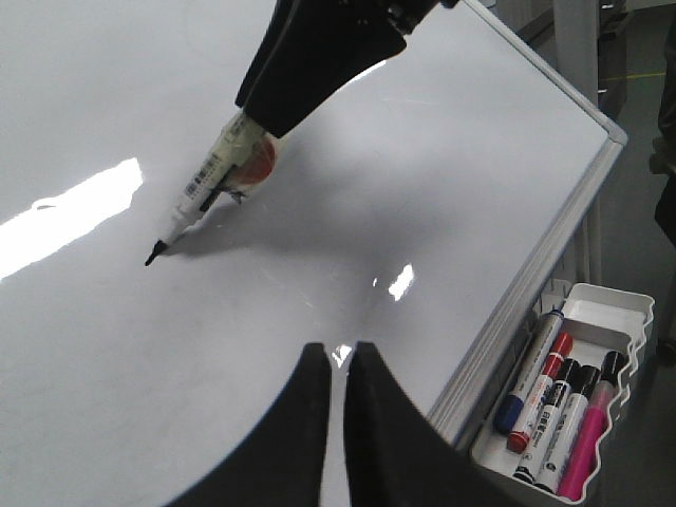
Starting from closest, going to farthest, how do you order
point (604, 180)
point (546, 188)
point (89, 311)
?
point (89, 311) < point (546, 188) < point (604, 180)

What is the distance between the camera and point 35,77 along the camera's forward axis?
0.871ft

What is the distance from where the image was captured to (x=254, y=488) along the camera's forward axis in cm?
6.3

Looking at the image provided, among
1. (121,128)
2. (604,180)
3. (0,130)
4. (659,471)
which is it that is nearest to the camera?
(0,130)

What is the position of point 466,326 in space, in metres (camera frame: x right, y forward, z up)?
(0.077, 0.314, -0.057)

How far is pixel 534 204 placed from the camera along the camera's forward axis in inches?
16.32

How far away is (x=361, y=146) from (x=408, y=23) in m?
0.137

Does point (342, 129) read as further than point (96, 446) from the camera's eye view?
Yes

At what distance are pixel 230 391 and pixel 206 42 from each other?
220 millimetres

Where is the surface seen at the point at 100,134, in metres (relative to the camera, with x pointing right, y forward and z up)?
(-0.121, 0.267, 0.050)

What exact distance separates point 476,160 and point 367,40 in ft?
0.690

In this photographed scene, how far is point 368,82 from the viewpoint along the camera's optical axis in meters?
0.394

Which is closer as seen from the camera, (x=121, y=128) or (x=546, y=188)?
(x=121, y=128)

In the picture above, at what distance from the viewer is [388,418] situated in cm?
8.2

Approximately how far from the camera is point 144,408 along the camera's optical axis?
0.702ft

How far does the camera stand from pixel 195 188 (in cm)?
25.0

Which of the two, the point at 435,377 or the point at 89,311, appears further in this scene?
the point at 435,377

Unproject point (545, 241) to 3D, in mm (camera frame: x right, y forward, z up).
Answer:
(154, 390, -7)

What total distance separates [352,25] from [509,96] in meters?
0.308

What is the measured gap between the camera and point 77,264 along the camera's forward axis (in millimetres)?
231

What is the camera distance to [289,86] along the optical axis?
231 mm

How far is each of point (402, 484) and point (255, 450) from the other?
2.1 cm

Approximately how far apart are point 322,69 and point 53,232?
0.139m
